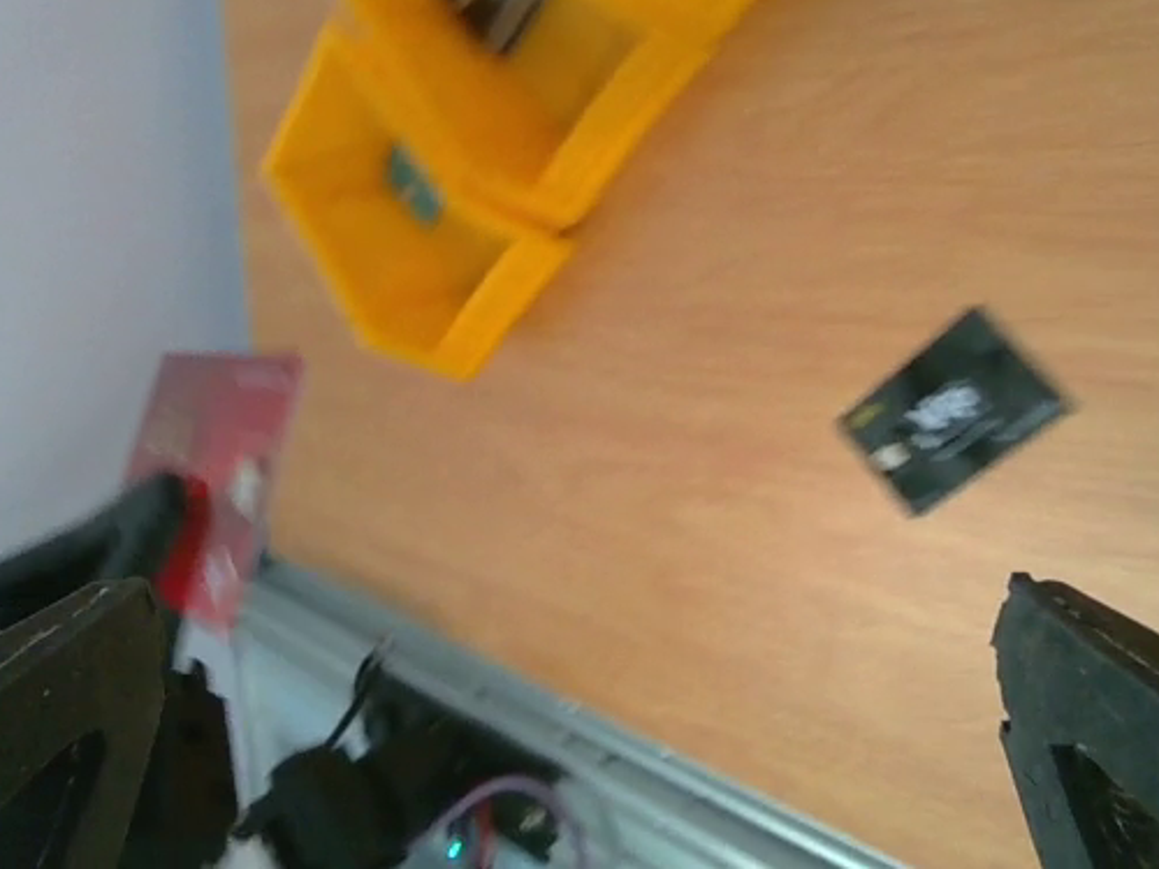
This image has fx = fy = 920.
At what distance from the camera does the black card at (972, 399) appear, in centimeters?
approx. 36.8 cm
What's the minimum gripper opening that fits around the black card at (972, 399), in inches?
approx. 2.0 in
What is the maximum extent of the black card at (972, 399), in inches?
approx. 3.1 in
